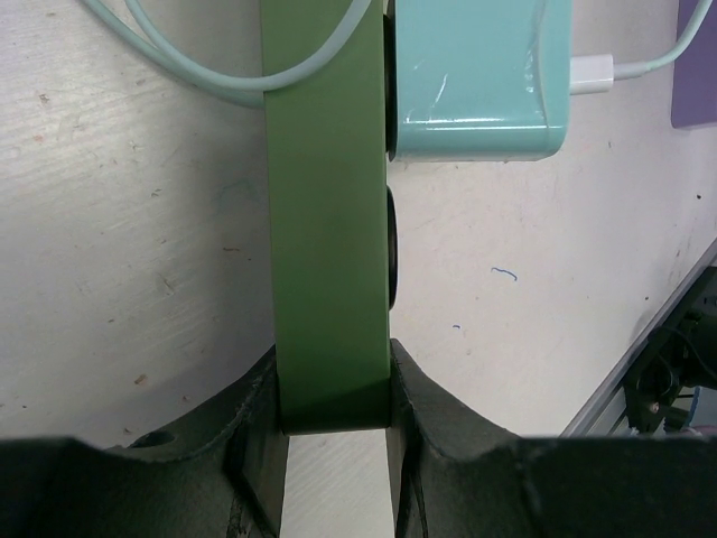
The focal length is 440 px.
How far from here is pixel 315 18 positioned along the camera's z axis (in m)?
0.095

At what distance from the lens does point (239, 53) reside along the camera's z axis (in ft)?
0.452

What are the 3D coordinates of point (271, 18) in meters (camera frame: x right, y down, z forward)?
(-0.020, -0.055, 0.094)

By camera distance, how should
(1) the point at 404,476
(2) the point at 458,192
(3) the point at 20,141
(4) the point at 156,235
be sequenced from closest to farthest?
(1) the point at 404,476
(3) the point at 20,141
(4) the point at 156,235
(2) the point at 458,192

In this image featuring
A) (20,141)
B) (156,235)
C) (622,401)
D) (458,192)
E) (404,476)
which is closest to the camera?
(404,476)

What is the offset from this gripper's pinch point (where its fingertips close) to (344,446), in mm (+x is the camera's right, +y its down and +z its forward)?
(-1, 47, 32)

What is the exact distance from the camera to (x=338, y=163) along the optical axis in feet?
0.325

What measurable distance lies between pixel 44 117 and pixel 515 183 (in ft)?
0.668

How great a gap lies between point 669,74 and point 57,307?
423mm

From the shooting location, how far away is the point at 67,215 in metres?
0.115

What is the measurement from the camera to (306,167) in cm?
9.9

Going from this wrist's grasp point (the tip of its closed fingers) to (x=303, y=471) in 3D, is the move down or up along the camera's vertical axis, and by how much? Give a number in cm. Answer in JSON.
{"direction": "down", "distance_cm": 5.3}

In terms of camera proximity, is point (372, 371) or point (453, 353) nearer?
point (372, 371)

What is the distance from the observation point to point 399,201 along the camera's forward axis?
0.184 m

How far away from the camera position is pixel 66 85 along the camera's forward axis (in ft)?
0.367

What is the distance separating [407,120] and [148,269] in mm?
86

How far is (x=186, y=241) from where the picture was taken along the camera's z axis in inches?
5.27

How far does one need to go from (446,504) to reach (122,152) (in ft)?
0.396

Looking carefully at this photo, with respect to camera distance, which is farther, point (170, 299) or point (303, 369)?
point (170, 299)

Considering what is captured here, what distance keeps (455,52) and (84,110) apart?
9.7 cm

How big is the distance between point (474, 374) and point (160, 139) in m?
0.180

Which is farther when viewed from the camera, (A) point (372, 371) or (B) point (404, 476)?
(A) point (372, 371)

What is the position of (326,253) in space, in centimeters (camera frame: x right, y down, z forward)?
(-0.9, -0.4, 10.2)

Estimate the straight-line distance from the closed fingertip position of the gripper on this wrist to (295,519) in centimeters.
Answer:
7.7

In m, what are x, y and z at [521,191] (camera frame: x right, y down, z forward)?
(0.085, -0.044, 0.236)

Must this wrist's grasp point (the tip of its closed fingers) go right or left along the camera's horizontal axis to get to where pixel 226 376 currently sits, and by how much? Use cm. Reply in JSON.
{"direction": "left", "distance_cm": 3.8}

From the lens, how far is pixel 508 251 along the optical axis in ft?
0.768
